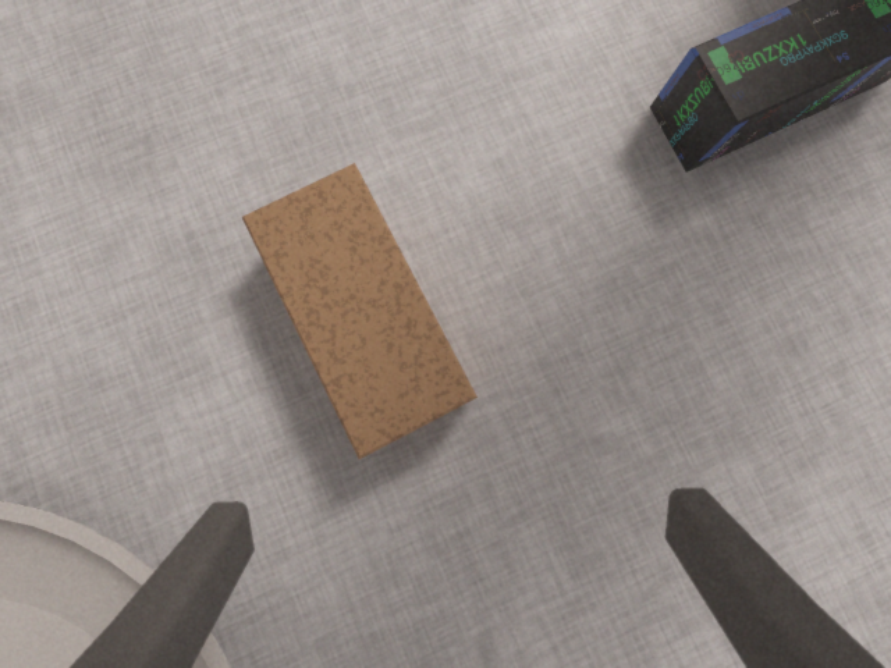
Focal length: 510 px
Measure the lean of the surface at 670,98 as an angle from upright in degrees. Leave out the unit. 0
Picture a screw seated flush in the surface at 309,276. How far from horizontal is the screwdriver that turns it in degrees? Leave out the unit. 90
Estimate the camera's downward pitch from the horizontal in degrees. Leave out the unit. 82
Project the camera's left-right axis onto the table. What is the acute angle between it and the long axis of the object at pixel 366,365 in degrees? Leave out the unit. 63
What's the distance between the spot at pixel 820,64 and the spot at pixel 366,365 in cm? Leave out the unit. 15.4
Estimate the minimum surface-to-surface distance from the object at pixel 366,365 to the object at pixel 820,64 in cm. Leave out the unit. 10.0
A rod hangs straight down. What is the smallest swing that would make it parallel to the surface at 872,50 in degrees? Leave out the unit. 89
